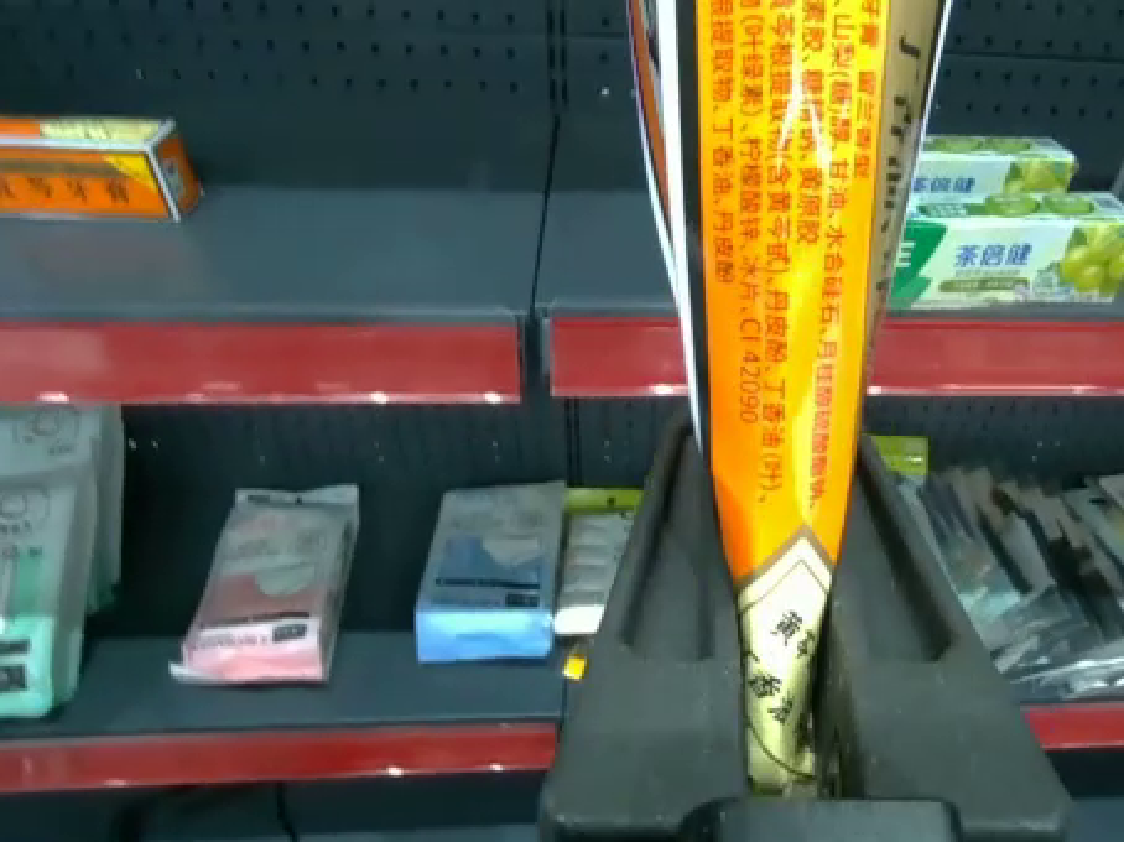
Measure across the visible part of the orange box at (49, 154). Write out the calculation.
Physical size ≈ 5.6 cm
Opposite edges: (48, 216), (51, 120)
Size in pixels = √((51 - 48)² + (216 - 120)²) = 96 px
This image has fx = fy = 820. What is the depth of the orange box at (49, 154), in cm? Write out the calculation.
Distance = focal length · physical size / size in pixels = 820 · 5.6 / 96 = 47.8 cm
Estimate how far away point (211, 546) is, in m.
0.837
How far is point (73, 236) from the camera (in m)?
0.465
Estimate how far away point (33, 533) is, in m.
0.717
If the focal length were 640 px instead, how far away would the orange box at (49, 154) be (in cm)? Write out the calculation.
Distance = focal length · physical size / size in pixels = 640 · 5.6 / 96 = 37.3 cm
